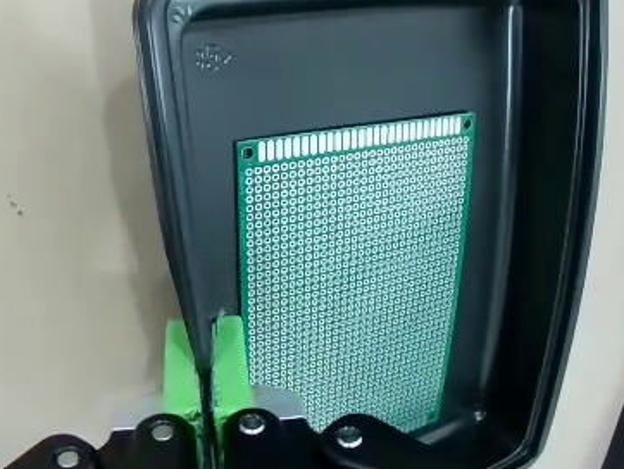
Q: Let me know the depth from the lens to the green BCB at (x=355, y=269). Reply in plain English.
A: The camera is separated from the green BCB at (x=355, y=269) by 17.6 centimetres.
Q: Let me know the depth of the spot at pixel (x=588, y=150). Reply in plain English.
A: The camera is separated from the spot at pixel (x=588, y=150) by 18.1 centimetres.
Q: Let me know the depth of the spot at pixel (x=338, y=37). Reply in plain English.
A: The camera is separated from the spot at pixel (x=338, y=37) by 14.8 centimetres.
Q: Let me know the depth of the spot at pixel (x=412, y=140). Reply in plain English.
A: The camera is separated from the spot at pixel (x=412, y=140) by 16.9 centimetres.
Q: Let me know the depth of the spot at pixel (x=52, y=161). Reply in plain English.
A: The camera is separated from the spot at pixel (x=52, y=161) by 13.1 centimetres.
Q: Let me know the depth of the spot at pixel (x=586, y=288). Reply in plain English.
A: The camera is separated from the spot at pixel (x=586, y=288) by 26.8 centimetres.
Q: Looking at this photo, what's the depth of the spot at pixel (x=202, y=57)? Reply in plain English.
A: In camera coordinates, the spot at pixel (x=202, y=57) has a depth of 13.4 centimetres.
